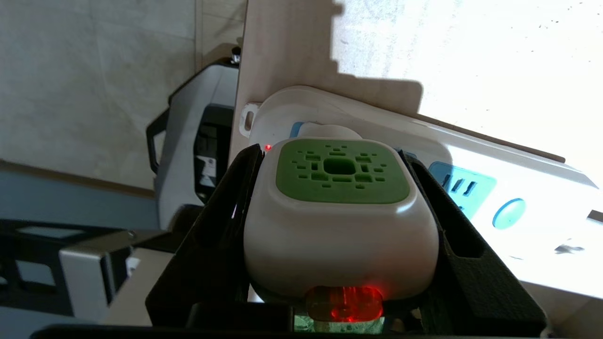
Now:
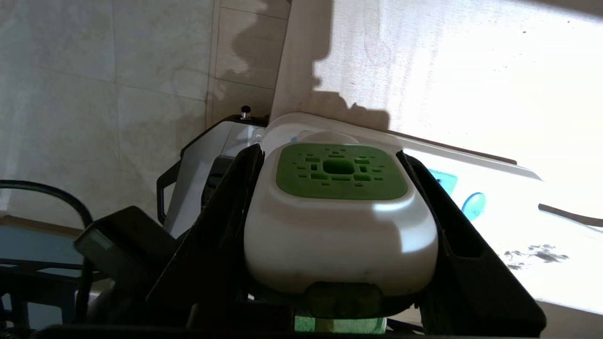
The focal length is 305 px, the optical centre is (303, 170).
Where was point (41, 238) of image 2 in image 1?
[37, 183]
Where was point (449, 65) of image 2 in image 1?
[475, 19]
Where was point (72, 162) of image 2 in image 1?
[57, 106]
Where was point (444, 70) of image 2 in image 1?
[468, 27]
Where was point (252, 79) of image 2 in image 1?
[244, 15]
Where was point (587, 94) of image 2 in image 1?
out of view
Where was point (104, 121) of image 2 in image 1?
[85, 62]
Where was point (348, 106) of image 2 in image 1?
[339, 72]
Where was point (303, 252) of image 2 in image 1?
moved
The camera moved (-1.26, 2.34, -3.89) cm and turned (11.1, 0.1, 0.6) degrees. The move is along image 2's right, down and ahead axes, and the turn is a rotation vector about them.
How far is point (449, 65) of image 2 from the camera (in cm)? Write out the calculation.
Same point in image 1: (475, 19)
Lens distortion: small
Corrected for the turn = (475, 19) rotated by (-11.1, -0.1, -0.6) degrees = (461, 85)
Shift in y = 85 - 65 = 20 px
Pixels from centre = 85 - 170 = -85 px
Depth = (focal length × move down - pixels from centre × move ahead) / shift = (305 × 2.34 - (-85) × (-3.89)) / 20 = (713.7 - 330.65) / 20 = 383.05 / 20 = 19.2 cm
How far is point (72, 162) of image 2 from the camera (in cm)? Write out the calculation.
Same point in image 1: (57, 106)
Lens distortion: small
Corrected for the turn = (57, 106) rotated by (-11.1, -0.1, -0.6) degrees = (61, 168)
Shift in x = 61 - 72 = -11 px
Pixels from centre = 61 - 303 = -242 px
Depth = (focal length × move right - pixels from centre × move ahead) / shift = (305 × (-1.26) - (-242) × (-3.89)) / (-11) = (-384.3 - 941.38) / (-11) = -1325.68 / (-11) = 120.5 cm
